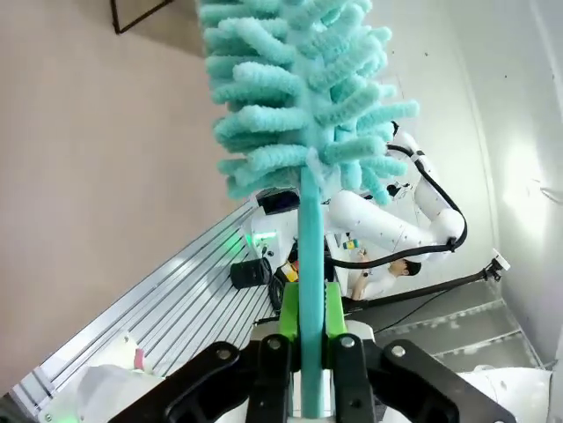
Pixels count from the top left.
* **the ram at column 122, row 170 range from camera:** No ram in this image.
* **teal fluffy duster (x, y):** column 299, row 98
